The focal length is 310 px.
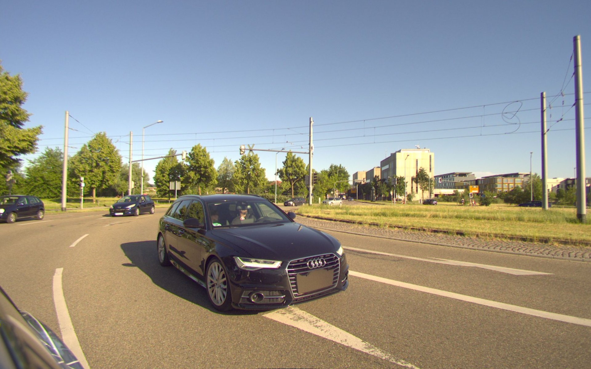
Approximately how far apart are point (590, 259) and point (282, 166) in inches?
2238

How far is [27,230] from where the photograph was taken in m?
13.1

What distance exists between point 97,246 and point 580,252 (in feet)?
40.5

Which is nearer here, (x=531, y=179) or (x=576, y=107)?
(x=576, y=107)

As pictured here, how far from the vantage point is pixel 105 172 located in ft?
140

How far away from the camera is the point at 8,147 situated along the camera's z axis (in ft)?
69.7

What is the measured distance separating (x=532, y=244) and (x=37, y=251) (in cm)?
1288

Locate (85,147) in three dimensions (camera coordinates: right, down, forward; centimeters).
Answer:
(-2740, -466, 4096)

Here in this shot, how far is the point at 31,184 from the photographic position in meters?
56.8

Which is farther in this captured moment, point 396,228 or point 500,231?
point 396,228

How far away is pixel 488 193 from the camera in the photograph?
71942 millimetres

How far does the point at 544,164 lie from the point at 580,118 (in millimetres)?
8883

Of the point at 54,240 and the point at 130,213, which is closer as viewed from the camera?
the point at 54,240

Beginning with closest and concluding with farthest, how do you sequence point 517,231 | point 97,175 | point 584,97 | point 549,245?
point 549,245 < point 517,231 < point 584,97 < point 97,175

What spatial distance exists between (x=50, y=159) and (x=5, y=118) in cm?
4800

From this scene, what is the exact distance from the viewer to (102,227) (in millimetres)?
13797

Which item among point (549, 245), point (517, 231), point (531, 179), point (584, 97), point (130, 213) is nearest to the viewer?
point (549, 245)

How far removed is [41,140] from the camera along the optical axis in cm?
2190

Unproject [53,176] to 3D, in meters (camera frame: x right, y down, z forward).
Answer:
(-44.02, -1.20, 56.82)

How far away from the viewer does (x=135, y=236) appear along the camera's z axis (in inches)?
421

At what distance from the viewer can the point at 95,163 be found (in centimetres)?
4371

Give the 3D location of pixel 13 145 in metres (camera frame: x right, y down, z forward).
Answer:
(-18.22, -2.40, 20.14)

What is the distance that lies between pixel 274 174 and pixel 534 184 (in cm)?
5432
